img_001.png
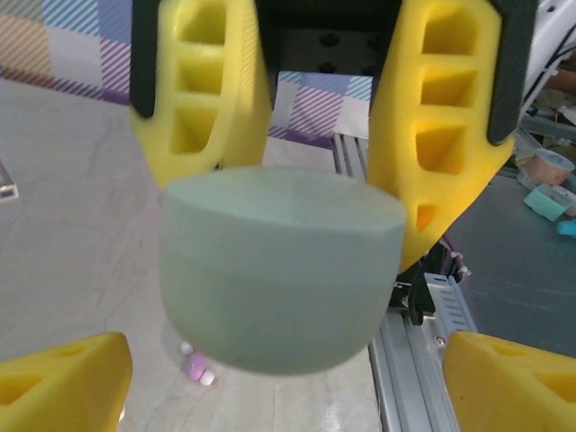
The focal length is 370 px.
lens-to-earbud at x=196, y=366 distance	0.30 meters
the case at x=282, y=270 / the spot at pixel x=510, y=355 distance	0.06 meters
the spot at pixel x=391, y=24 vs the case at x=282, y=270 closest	The case at x=282, y=270
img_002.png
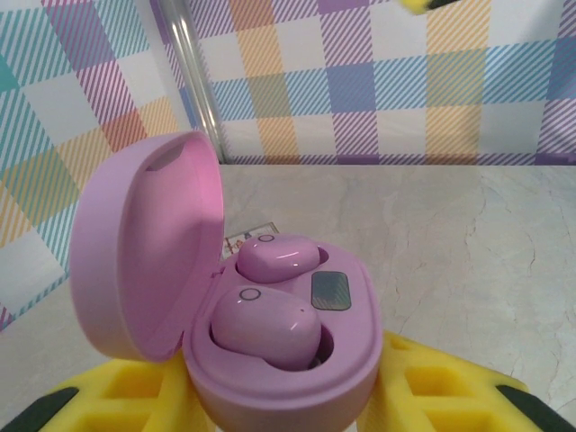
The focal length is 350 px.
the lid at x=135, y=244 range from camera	0.07 meters
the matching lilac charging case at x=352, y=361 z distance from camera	0.06 meters
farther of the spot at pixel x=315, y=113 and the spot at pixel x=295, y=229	The spot at pixel x=315, y=113
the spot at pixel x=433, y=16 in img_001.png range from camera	0.08 meters
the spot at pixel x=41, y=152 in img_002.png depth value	0.51 meters
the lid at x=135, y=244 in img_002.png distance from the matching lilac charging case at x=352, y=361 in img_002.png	0.05 meters
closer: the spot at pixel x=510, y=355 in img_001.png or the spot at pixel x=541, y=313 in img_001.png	The spot at pixel x=510, y=355 in img_001.png
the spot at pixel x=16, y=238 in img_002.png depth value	0.49 meters
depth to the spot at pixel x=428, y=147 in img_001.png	0.08 meters
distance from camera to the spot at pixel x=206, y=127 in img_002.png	0.81 meters
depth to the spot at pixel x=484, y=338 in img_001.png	0.09 meters
